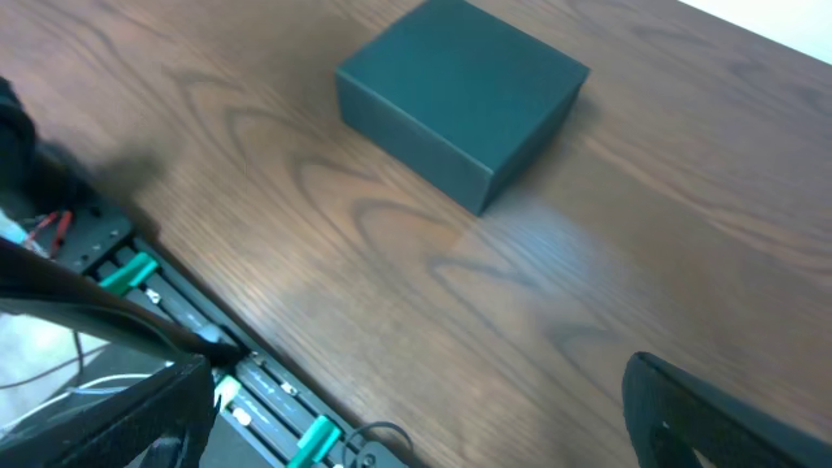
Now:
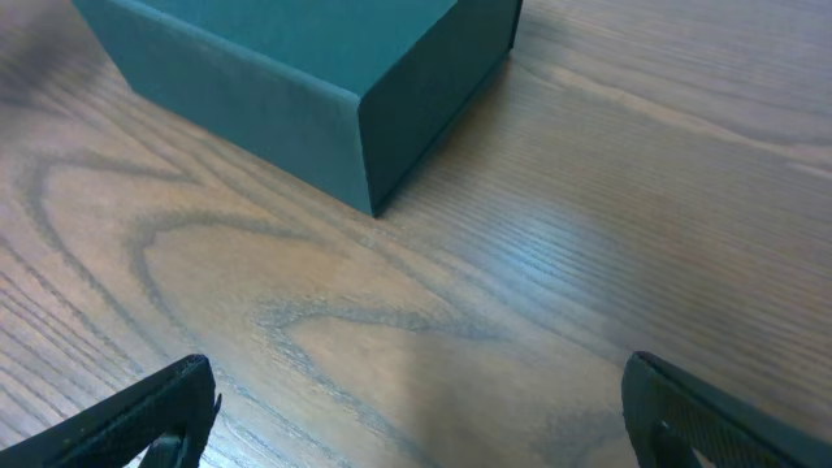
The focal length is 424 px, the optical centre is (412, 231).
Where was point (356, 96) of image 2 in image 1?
[492, 171]
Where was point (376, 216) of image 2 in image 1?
[478, 216]
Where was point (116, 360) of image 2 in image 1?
[355, 270]
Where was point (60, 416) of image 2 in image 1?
[334, 290]
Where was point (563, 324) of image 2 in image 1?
[565, 283]
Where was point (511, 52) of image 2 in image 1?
[562, 122]
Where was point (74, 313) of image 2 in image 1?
[331, 244]
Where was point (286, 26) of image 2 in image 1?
[459, 126]
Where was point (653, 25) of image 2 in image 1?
[654, 113]
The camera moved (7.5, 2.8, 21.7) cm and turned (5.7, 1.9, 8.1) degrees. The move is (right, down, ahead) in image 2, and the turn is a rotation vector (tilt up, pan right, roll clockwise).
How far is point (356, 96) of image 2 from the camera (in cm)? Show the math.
Same point in image 1: (492, 171)
Lens distortion: small
Without the rotation = (492, 171) rotated by (-5.7, -1.9, -8.1) degrees = (471, 204)
Shift in x = 471 - 356 = 115 px
Pixels from centre = 471 - 412 = 59 px
Depth = (focal length * move right - pixels from centre * move ahead) / shift = (424 * 7.5 - 59 * 21.7) / 115 = (3180 - 1280.3) / 115 = 1899.7 / 115 = 16.5 cm
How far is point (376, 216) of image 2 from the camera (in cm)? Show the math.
Same point in image 1: (478, 216)
Lens distortion: small
Without the rotation = (478, 216) rotated by (-5.7, -1.9, -8.1) degrees = (464, 250)
Shift in x = 464 - 376 = 88 px
Pixels from centre = 464 - 412 = 52 px
Depth = (focal length * move right - pixels from centre * move ahead) / shift = (424 * 7.5 - 52 * 21.7) / 88 = (3180 - 1128.4) / 88 = 2051.6 / 88 = 23.3 cm
